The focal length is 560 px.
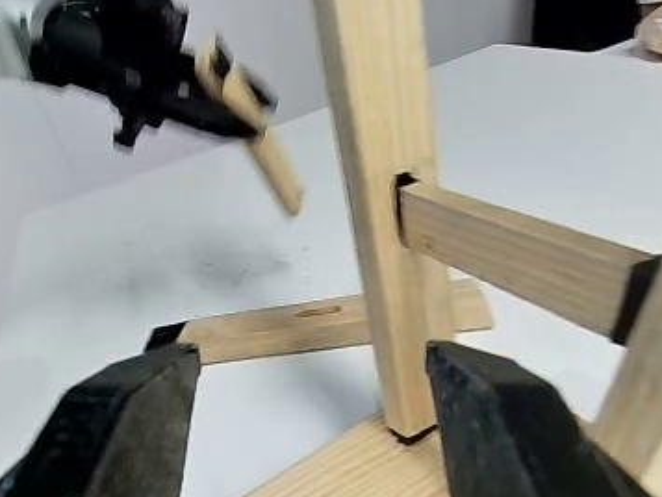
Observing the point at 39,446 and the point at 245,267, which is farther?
the point at 245,267

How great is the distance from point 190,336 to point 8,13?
22.5 cm

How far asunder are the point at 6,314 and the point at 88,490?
0.546 metres

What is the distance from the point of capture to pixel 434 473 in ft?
0.737

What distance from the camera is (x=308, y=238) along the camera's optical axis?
497 millimetres

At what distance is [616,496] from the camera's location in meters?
0.057

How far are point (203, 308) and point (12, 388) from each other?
0.151 meters

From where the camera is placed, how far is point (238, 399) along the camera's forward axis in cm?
33.1

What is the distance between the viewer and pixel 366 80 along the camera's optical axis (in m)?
0.200

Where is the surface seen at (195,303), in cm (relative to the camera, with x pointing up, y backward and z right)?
(-4.4, -44.8, -10.8)

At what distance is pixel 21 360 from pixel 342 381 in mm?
284

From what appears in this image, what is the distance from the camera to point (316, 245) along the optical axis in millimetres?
479

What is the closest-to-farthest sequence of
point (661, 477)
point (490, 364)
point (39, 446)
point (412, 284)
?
point (39, 446), point (490, 364), point (661, 477), point (412, 284)

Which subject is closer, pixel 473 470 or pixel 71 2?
pixel 473 470

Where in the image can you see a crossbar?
(521, 258)

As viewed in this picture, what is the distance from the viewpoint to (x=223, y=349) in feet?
1.239

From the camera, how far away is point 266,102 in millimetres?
391

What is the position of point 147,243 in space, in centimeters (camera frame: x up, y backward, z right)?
(0.4, -58.3, -18.8)
